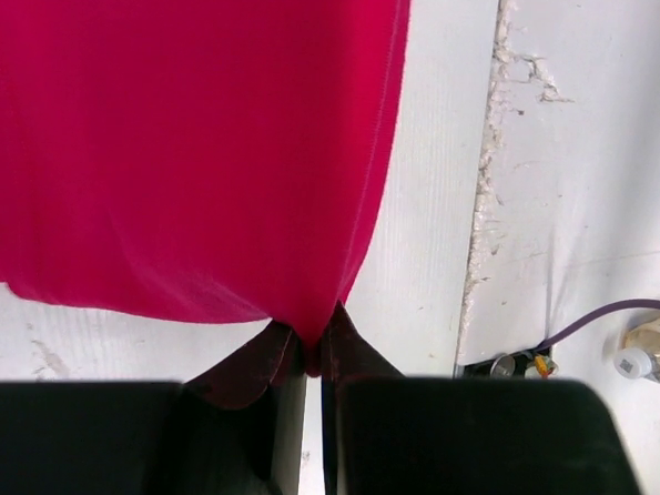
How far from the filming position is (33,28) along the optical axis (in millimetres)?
179

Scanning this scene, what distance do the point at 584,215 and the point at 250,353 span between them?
390 millimetres

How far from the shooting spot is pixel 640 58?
1.207 ft

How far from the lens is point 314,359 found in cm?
11.5

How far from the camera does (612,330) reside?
1.519 feet

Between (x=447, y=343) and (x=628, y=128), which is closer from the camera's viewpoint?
(x=447, y=343)

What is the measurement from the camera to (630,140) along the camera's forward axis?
39.1 cm

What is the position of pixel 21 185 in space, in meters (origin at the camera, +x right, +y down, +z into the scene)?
(-0.140, -0.028, 0.196)

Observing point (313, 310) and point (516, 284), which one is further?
point (516, 284)

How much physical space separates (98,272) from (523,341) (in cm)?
35.7

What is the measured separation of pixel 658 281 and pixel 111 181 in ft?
1.794

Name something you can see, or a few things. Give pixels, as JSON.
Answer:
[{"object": "red t-shirt", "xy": [182, 139]}]

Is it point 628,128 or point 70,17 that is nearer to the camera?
point 70,17

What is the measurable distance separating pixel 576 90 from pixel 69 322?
394 mm

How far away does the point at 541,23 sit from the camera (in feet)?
1.031

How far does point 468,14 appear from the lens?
11.35 inches

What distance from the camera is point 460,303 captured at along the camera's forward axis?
1.162 feet

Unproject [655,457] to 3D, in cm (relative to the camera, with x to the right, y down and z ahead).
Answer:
(2.3, 1.5, 3.0)
